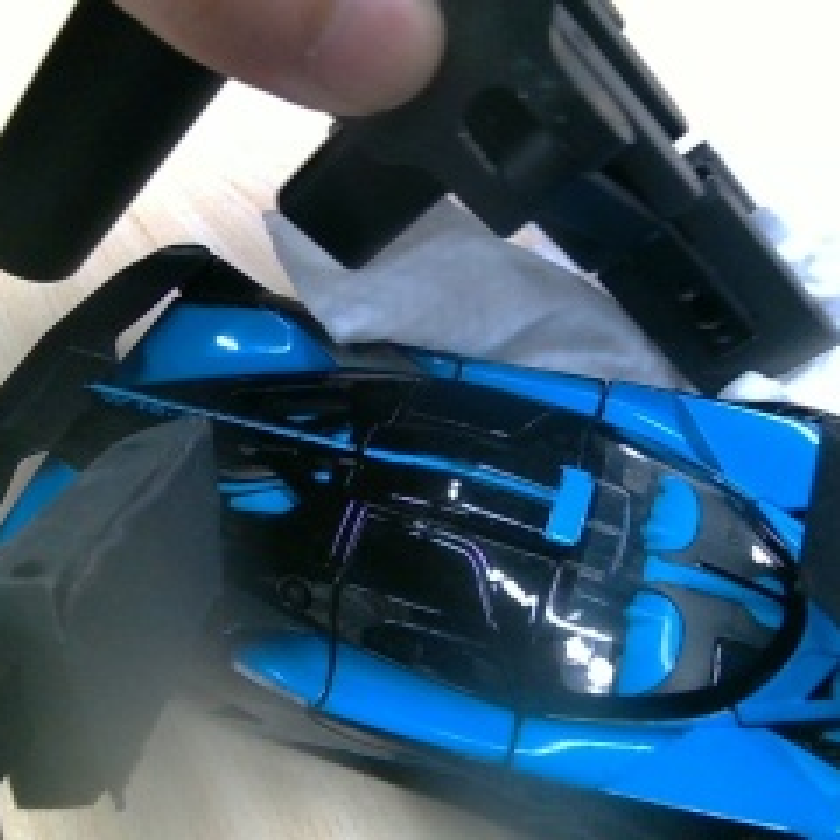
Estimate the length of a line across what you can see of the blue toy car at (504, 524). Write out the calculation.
Actual size ≈ 5.7 cm
Edge pixels: (441, 759), (545, 374)
Size in pixels = √((545 - 441)² + (759 - 374)²) = 399 px
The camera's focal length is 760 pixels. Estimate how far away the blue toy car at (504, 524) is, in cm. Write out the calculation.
Distance = focal length · actual size / size in pixels = 760 · 5.7 / 399 = 10.9 cm
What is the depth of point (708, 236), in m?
0.107
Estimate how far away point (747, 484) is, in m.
0.110
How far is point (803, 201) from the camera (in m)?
0.189
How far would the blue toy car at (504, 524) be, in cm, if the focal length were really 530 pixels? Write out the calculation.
Distance = focal length · actual size / size in pixels = 530 · 5.7 / 399 = 7.6 cm
